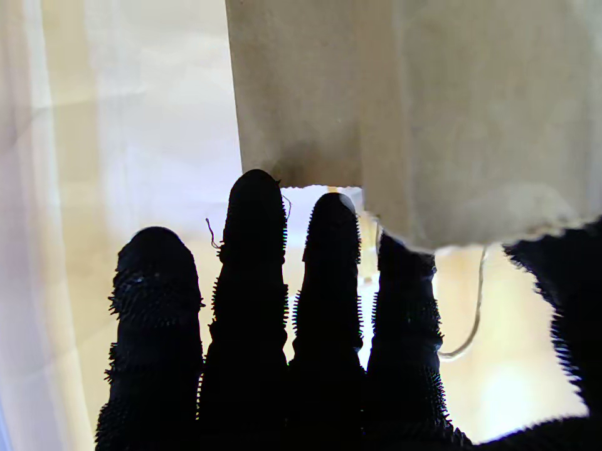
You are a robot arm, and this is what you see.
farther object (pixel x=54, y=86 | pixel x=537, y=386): pixel x=537, y=386
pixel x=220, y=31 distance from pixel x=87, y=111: 6.5 inches
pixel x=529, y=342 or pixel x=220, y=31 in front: pixel x=220, y=31
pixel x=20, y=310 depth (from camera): 12.0 inches
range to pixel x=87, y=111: 13.9 inches
